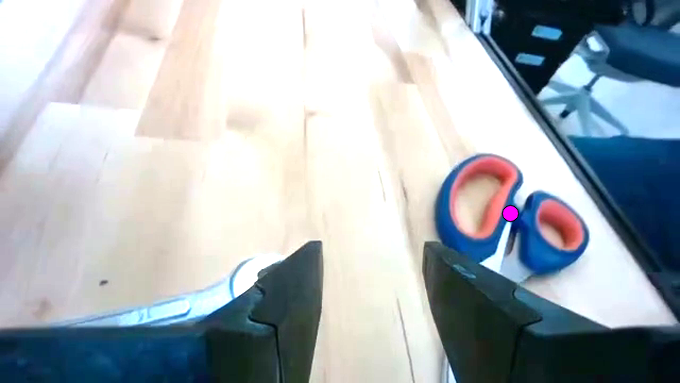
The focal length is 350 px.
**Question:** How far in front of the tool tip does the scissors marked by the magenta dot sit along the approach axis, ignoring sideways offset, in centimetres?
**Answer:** 7.7

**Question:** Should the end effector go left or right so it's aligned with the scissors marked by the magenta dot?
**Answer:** right

